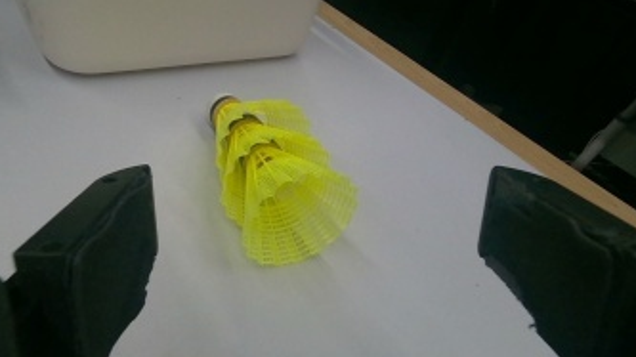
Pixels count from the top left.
Q1. Splitting the image down the middle and listing items per half, on which half's list, left or right, does the white bin located at (x=140, y=0) appear?
(A) right
(B) left
A1. B

Q2. Suppose the white bin located at (x=140, y=0) gets bumped leftward in the photo. Does that move it toward the centre?
(A) yes
(B) no
A2. B

